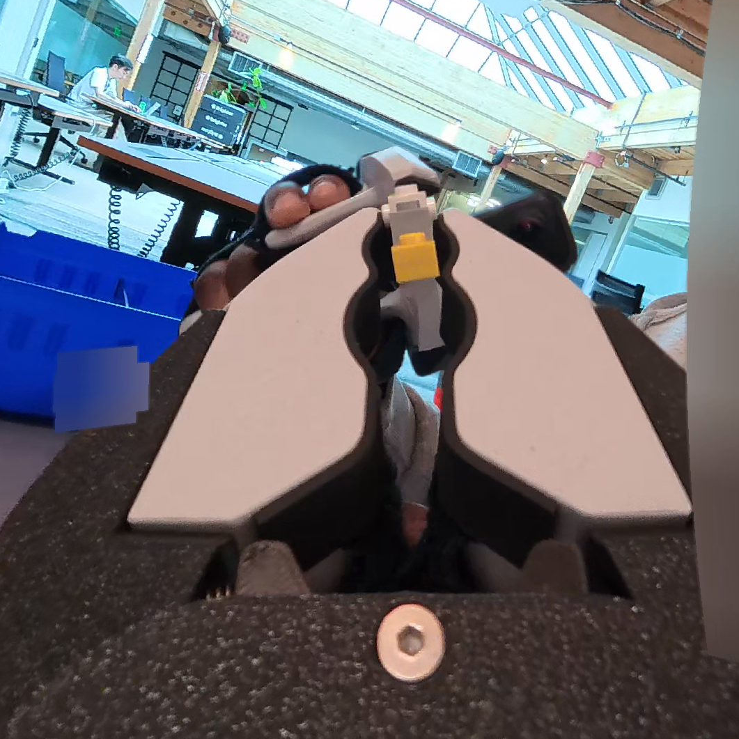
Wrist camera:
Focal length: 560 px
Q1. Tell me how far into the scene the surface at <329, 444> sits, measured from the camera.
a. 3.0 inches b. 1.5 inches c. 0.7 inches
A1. a. 3.0 inches

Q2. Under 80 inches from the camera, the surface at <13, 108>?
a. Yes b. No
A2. b. No

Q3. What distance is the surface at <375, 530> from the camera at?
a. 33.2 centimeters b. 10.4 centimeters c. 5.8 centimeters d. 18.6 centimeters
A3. d. 18.6 centimeters

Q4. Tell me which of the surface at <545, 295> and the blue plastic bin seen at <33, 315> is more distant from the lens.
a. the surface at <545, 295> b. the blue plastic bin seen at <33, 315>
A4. b. the blue plastic bin seen at <33, 315>

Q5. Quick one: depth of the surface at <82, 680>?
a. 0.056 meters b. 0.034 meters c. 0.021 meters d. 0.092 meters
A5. a. 0.056 meters

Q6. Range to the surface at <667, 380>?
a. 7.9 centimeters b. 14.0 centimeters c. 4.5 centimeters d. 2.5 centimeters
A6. a. 7.9 centimeters

